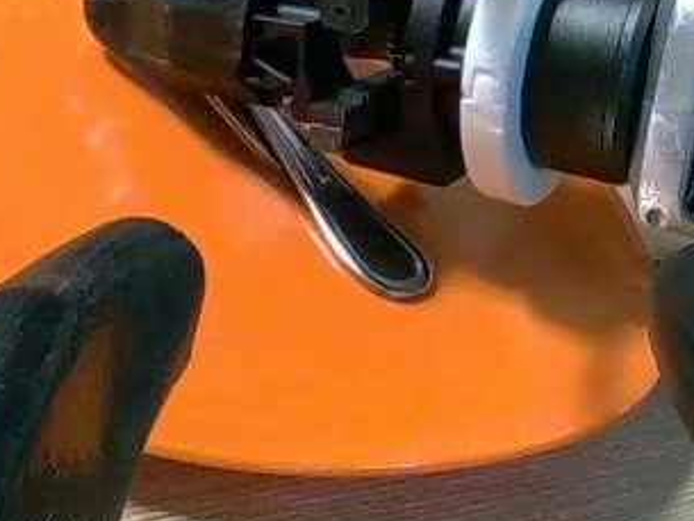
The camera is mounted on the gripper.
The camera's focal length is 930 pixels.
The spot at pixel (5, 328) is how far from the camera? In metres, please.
Estimated at 0.072 metres.
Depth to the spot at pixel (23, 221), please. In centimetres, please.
18.1 centimetres from the camera.
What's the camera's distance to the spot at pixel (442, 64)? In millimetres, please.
Approximately 178 millimetres.
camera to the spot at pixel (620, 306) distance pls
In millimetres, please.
Close to 218 millimetres.
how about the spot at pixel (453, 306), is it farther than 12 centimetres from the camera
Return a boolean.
true
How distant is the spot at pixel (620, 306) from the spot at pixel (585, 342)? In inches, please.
It's about 0.7 inches.
